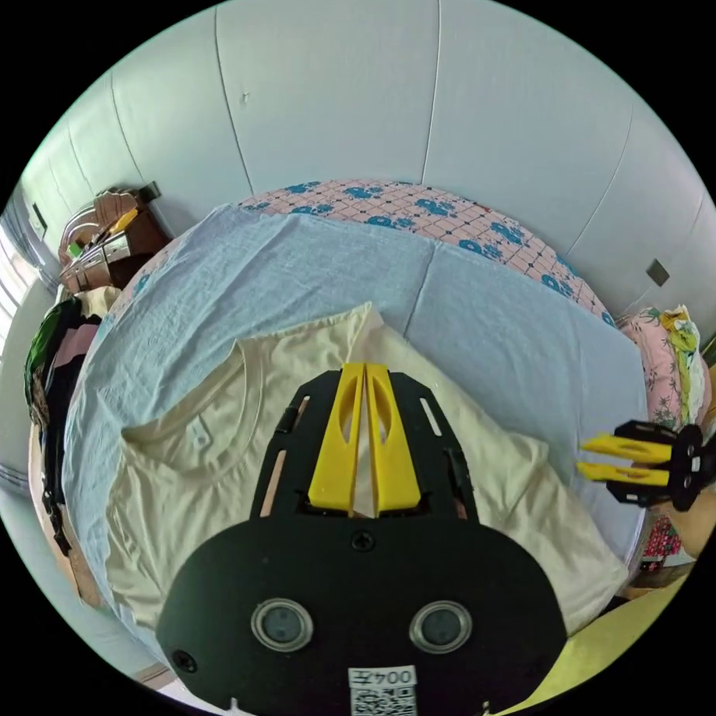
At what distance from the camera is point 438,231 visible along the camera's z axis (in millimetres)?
446

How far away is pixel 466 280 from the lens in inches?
14.49

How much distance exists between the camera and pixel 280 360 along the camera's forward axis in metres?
0.300

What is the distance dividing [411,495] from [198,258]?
2.054ft

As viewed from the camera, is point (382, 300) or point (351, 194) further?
point (351, 194)

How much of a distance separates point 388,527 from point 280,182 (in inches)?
37.92

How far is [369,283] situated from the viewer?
1.187 feet

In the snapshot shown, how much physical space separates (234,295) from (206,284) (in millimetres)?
100

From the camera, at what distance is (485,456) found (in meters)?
0.221

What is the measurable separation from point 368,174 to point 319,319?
0.617 metres

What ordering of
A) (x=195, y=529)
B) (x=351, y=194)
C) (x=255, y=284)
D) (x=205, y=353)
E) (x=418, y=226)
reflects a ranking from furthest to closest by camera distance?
(x=351, y=194) → (x=418, y=226) → (x=255, y=284) → (x=205, y=353) → (x=195, y=529)

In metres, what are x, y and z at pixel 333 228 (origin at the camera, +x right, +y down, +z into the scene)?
(-0.054, -0.287, 0.442)

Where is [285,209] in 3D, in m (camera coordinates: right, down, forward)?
(-0.199, -0.407, 0.510)

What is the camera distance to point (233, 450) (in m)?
0.245

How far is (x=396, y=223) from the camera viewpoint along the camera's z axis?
458mm

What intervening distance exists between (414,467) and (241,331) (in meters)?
0.342

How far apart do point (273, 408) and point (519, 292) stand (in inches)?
19.11

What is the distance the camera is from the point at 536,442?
21.9cm

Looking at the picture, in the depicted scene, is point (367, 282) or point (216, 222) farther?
point (216, 222)

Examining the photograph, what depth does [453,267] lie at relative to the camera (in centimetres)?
38.3

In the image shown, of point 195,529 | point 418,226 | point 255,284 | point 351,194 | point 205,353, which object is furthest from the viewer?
point 351,194

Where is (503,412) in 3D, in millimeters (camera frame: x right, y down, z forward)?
(203, 73, 259)

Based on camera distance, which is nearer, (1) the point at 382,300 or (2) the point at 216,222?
(1) the point at 382,300
